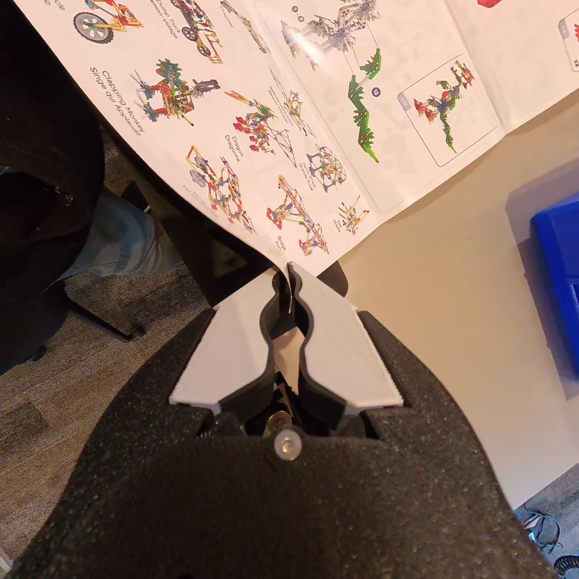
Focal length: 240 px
[INFO] the counter near (438,297) z distance from camera: 0.217 meters
[INFO] distance from camera to the blue bin near (557,269): 0.215 meters
[INFO] farther from viewpoint the spot at pixel (216,64) vs the sheet near (313,125): The sheet near (313,125)
[INFO] the spot at pixel (341,266)/the spot at pixel (569,437) closer to camera: The spot at pixel (341,266)
[INFO] est. distance the blue bin near (557,269) to the counter near (438,297): 0.107 meters
[INFO] estimated depth of the spot at pixel (297,410): 0.203 meters
